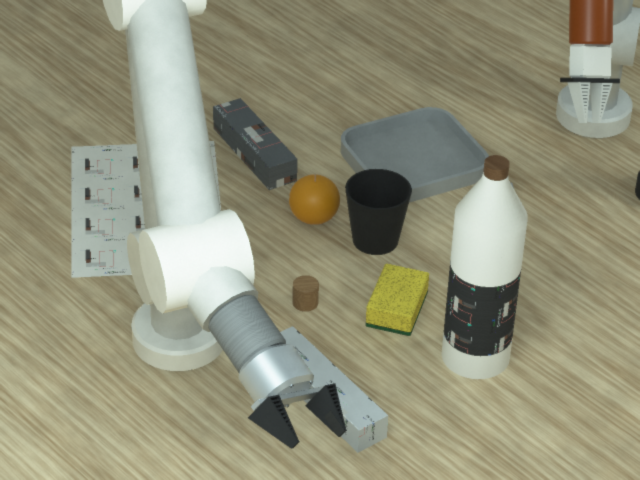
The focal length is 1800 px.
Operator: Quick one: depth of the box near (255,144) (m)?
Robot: Around 2.59 m.
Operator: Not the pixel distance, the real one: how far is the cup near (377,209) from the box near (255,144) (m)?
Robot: Around 0.27 m.
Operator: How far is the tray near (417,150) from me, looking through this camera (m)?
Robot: Around 2.66 m.
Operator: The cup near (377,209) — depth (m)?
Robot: Around 2.40 m.
